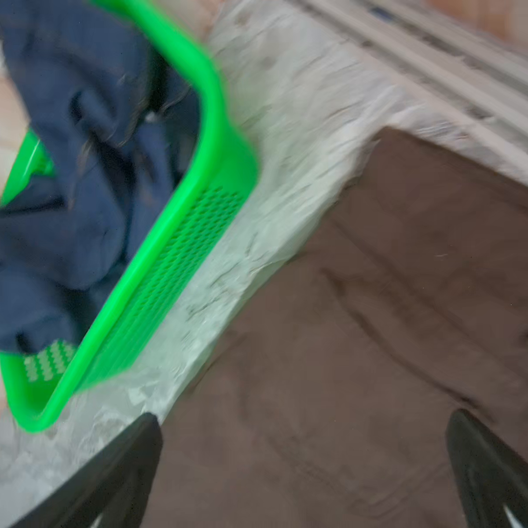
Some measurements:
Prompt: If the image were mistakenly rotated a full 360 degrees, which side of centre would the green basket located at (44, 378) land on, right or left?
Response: left

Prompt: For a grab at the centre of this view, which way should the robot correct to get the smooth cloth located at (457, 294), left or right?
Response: right

